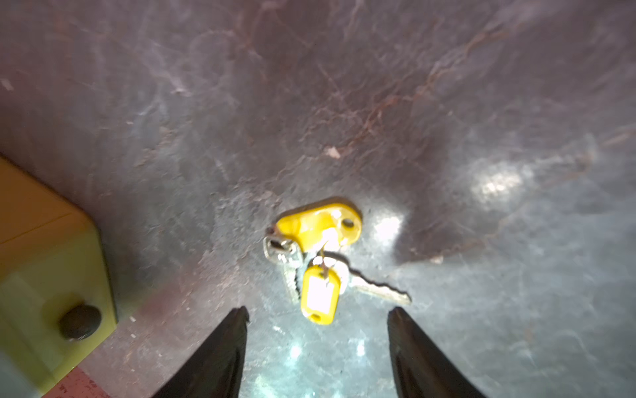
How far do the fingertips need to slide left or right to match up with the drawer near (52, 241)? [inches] Left 7.9 in
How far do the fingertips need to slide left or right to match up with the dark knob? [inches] Left 8.6 in
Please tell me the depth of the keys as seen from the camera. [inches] 4.9 in
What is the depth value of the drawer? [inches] 6.7 in
